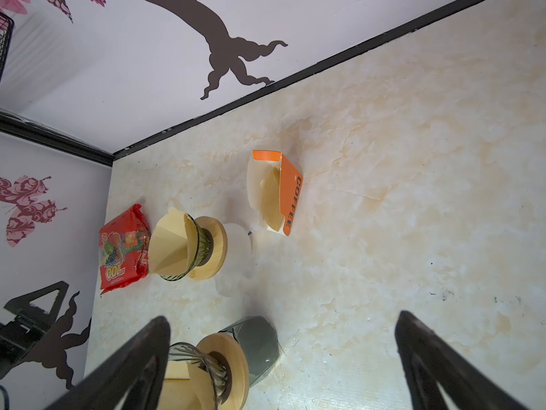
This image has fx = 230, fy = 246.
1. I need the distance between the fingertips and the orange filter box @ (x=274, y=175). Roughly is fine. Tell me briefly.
11 in away.
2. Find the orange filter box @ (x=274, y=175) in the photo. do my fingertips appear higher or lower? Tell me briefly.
The fingertips are lower in the photo.
